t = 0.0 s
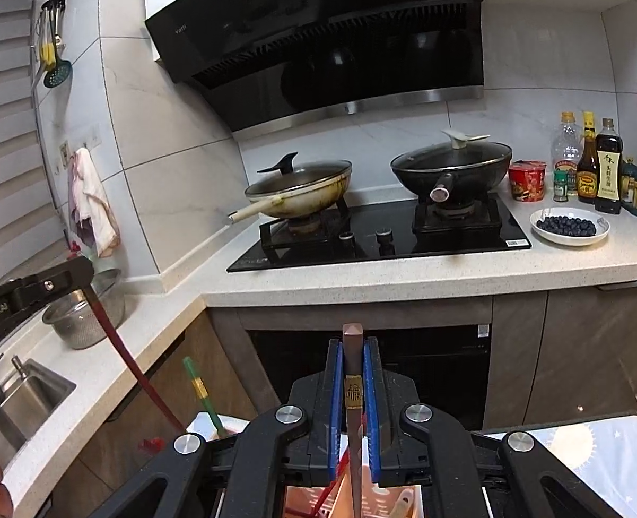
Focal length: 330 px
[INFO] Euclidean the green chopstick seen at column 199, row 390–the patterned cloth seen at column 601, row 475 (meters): 0.45
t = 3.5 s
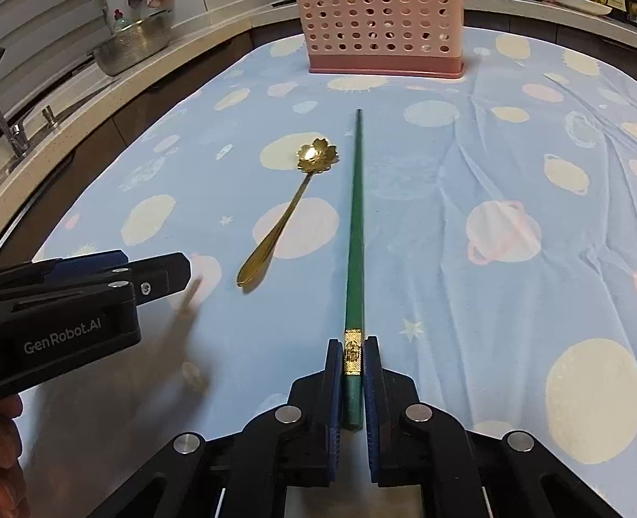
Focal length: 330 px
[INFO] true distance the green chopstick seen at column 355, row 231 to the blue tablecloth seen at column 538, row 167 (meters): 0.13
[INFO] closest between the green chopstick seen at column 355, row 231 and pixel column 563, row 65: green chopstick seen at column 355, row 231
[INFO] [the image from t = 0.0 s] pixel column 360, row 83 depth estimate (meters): 0.91
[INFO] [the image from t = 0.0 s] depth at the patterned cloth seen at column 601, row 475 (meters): 0.20
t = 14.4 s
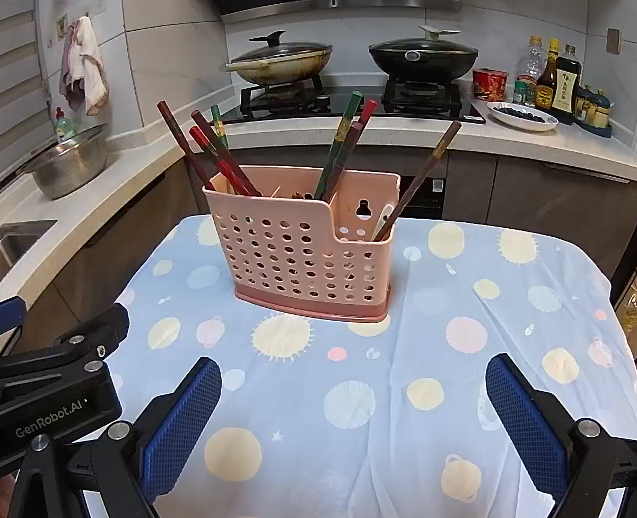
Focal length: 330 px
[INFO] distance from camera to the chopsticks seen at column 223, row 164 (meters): 0.27
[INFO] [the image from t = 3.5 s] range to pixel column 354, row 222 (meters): 0.17
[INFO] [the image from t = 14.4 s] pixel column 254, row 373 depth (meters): 0.31
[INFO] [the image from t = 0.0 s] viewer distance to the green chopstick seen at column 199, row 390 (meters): 0.27
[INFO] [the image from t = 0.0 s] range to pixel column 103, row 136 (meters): 0.70
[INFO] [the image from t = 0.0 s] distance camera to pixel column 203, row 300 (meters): 0.79
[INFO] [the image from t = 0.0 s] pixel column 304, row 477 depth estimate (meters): 0.06
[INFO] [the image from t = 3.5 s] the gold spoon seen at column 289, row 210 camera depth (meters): 0.19
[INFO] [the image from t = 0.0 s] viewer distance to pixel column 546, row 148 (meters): 0.87
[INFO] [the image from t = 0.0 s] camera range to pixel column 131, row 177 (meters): 0.75
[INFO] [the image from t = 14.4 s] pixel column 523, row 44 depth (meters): 0.85
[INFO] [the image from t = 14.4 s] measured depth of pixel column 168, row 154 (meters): 0.74
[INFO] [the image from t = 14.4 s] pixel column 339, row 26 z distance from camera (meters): 1.00
